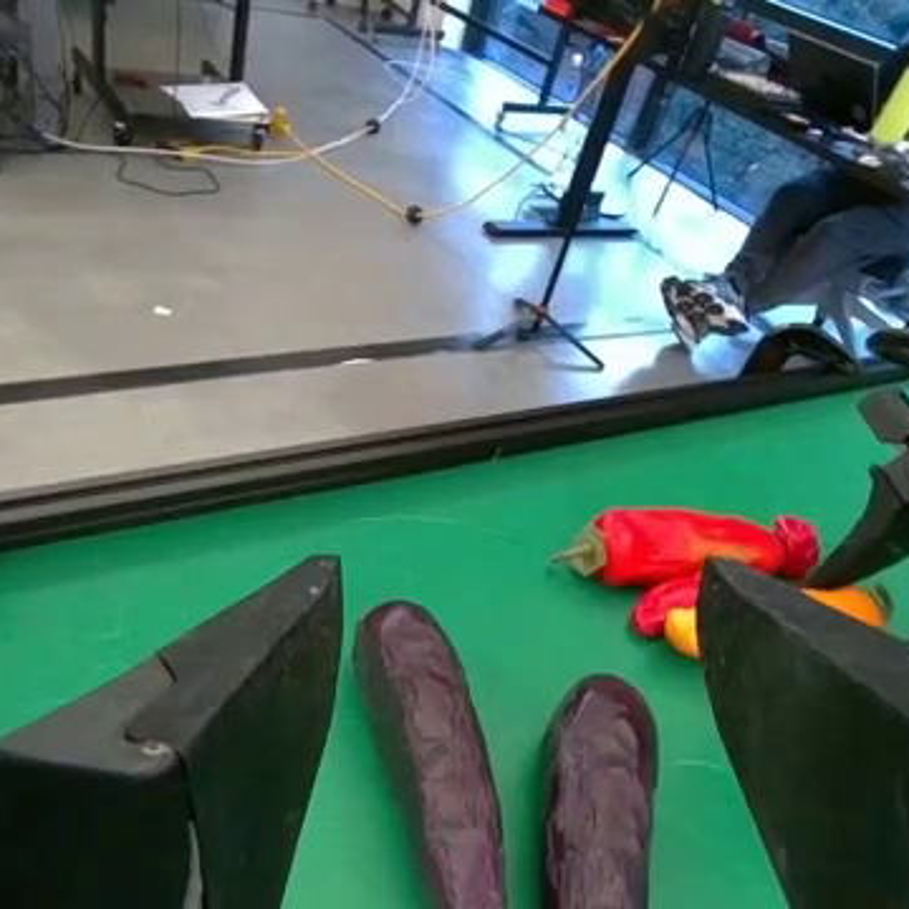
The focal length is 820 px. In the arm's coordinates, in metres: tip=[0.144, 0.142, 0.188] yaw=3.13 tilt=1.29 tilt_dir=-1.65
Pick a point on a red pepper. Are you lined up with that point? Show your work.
Red pepper: pixel (642, 546)
Where the gripper would land if it went straight down: below the picture
Error right in the picture ≈ 0.138 m
Error up in the picture ≈ 0.222 m
Picture right, in the arm's axes = (cos(yaw), sin(yaw)) = (cos(3.13), sin(3.13)) = (-1.000, 0.012)
Picture up, in the arm's axes = (-sin(yaw), cos(yaw)) = (-0.012, -1.000)
Move = error right × picture right + error up × picture up = 0.138 × (-1.000, 0.012) + 0.222 × (-0.012, -1.000) = (-0.141, -0.220) m
Target = tip + move = (0.144, 0.142) + (-0.141, -0.220) = (0.003, -0.078) m
Length of the move = √((-0.141)² + (-0.220)²) = 0.261 m
Lined up (within 0.02 m)? 0.261 ≥ 0.02, so no
